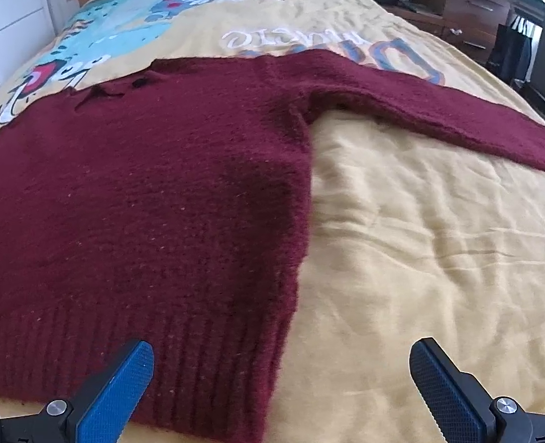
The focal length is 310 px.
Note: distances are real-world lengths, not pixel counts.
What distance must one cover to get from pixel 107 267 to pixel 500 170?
1.225 feet

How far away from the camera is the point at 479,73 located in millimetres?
456

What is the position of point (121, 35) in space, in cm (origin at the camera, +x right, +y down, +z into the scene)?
(-40.9, -51.2, 64.9)

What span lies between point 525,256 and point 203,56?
506 mm

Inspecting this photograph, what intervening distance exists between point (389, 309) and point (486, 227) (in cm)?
12.6

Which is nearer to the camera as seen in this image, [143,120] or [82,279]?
[82,279]

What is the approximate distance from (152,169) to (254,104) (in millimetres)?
125

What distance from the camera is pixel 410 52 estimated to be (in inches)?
18.66

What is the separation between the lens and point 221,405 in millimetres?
139

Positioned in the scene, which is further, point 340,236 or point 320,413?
point 340,236

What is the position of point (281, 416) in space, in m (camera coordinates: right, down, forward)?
(0.004, 0.107, 0.144)

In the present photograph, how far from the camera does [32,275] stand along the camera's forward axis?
19.3 centimetres

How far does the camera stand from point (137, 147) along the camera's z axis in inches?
10.79

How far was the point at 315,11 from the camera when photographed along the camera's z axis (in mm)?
685

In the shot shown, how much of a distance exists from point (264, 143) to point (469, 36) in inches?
71.54

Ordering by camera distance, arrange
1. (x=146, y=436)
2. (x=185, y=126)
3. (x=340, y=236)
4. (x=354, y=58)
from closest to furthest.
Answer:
(x=146, y=436) → (x=340, y=236) → (x=185, y=126) → (x=354, y=58)

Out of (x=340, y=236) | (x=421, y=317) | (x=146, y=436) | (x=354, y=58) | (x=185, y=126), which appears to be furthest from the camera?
(x=354, y=58)

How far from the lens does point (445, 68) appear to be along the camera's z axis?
1.430 feet

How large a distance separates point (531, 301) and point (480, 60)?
1.899m

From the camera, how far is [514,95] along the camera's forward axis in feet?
1.326

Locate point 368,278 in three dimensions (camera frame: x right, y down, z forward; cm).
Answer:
(6.3, 3.7, 19.3)

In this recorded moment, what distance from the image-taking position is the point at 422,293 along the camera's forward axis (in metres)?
0.186

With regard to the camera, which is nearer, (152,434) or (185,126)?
(152,434)
